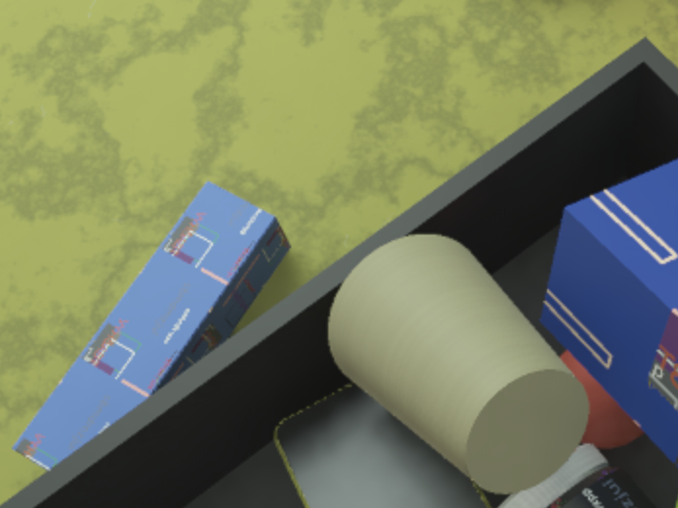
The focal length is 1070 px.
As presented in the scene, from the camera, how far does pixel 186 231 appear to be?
0.616m

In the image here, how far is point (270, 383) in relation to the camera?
0.538 meters

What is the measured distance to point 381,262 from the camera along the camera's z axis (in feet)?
1.574

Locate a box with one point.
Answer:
[163,321]

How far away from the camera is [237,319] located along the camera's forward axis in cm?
62.8
